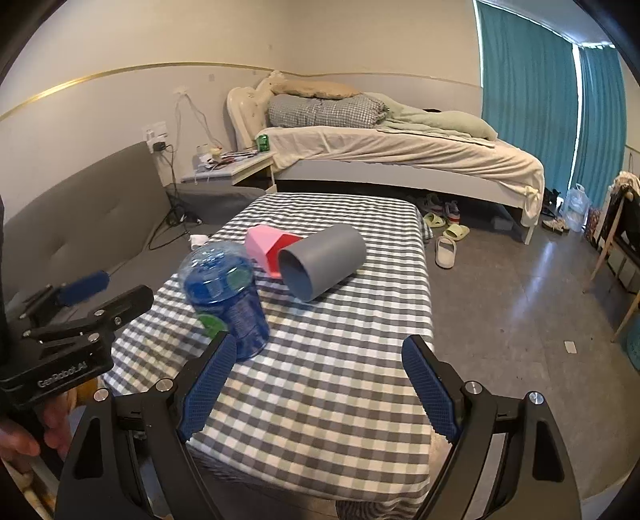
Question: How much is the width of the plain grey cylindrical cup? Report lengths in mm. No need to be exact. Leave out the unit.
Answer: 65

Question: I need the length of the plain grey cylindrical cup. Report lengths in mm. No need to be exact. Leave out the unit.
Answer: 116

